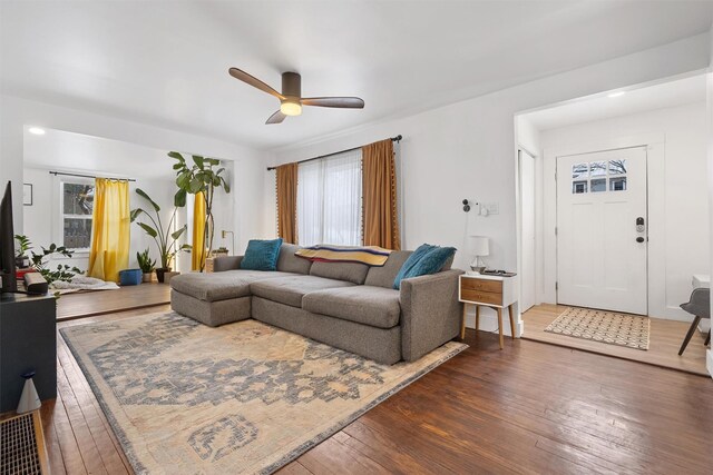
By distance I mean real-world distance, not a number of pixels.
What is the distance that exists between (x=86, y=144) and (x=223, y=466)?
17.5ft

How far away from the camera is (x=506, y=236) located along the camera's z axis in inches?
133

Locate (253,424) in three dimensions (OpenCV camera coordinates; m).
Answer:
(-0.54, 0.97, 1.75)

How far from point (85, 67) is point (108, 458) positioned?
312 cm

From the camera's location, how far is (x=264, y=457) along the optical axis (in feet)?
4.90

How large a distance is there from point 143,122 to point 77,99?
80cm

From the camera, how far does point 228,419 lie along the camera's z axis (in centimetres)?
179

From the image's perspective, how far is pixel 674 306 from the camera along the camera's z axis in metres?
3.82

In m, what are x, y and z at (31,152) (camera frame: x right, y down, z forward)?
(-5.23, -1.36, 5.41)

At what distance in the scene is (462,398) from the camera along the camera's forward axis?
6.76ft

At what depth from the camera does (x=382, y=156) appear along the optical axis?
169 inches

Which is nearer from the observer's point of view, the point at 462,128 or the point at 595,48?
the point at 595,48

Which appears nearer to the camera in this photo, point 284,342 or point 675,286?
point 284,342

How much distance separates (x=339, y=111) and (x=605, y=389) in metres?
3.62

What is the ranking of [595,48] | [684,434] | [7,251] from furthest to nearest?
[595,48]
[7,251]
[684,434]

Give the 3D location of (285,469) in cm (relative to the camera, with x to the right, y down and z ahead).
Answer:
(-30, 99, 143)

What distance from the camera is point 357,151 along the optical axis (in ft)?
15.5

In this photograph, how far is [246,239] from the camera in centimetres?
572

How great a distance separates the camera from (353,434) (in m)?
1.69

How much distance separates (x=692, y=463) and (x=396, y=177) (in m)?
3.42

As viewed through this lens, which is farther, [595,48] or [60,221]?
[60,221]

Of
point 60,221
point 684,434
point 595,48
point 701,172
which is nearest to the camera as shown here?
point 684,434

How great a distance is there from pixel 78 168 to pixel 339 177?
569cm
